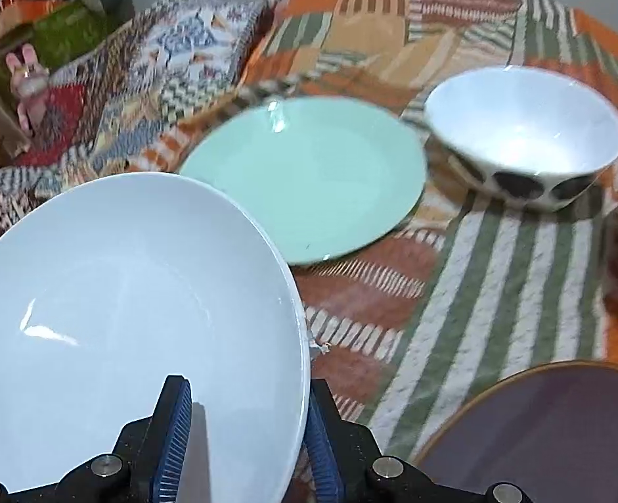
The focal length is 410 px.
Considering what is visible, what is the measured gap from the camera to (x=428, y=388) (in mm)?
170

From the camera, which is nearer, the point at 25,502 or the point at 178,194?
the point at 25,502

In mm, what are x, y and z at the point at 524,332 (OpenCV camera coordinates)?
(106, 36, 175)

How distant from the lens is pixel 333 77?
397 millimetres

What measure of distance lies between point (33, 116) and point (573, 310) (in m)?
0.993

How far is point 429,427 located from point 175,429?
11.7cm

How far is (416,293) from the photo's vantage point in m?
0.207

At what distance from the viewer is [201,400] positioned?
12.2 cm

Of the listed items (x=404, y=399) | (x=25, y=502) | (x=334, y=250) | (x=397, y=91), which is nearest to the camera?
(x=25, y=502)

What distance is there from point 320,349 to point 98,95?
686 millimetres

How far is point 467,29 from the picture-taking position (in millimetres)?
494

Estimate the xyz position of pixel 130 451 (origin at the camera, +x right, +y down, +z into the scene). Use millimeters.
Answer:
(-37, 43, 73)

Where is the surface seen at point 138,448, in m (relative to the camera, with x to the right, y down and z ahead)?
(-0.036, 0.043, 0.075)

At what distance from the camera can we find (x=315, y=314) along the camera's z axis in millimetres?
213

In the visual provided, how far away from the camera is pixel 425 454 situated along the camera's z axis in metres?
0.139

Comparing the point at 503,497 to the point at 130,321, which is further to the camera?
the point at 130,321

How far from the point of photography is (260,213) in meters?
0.276

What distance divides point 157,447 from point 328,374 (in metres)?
0.121

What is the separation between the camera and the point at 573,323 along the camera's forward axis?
0.172m

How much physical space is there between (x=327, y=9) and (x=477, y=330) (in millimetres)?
605

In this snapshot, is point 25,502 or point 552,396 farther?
point 552,396

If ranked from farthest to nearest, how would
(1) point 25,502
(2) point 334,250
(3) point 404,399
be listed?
(2) point 334,250, (3) point 404,399, (1) point 25,502
